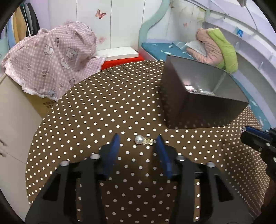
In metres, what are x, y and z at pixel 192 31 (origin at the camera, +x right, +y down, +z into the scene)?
(0.894, -1.308, 1.206)

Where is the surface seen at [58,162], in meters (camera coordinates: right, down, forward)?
(-0.102, 0.066, 0.095)

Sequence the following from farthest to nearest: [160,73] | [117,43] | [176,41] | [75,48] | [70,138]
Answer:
[176,41] > [117,43] > [75,48] > [160,73] > [70,138]

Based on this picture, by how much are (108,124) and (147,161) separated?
0.07m

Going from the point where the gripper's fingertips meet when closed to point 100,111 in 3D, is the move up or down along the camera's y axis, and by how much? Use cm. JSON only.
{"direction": "up", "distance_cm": 3.4}

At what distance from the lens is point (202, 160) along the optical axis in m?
0.11

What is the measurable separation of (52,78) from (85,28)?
593 mm

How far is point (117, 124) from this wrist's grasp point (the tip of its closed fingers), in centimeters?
3.4

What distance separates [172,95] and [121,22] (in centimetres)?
132.8

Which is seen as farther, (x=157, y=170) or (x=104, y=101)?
(x=104, y=101)

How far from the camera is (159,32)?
1149mm

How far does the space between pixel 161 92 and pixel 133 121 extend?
7.2 centimetres

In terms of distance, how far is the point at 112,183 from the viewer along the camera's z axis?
0.09 metres

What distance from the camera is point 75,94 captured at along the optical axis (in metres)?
0.17

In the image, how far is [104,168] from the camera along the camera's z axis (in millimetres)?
66

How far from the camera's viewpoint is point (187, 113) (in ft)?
0.37

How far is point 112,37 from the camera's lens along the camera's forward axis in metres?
1.05

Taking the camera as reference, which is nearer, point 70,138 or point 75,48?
point 70,138

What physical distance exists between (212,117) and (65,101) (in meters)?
0.24

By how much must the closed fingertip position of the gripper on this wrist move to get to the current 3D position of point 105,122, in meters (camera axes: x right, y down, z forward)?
(-0.045, -0.019, 0.011)

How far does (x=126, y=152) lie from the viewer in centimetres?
11.8

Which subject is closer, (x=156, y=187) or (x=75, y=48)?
(x=156, y=187)

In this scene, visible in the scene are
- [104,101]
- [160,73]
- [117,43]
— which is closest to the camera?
[104,101]

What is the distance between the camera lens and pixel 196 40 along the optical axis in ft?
3.26

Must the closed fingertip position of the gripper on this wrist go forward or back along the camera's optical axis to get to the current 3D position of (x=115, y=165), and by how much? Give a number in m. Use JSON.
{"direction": "back", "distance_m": 0.024}

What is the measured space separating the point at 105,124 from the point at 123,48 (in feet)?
4.25

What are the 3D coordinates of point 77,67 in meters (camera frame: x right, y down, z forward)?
(-0.513, -0.369, 0.725)
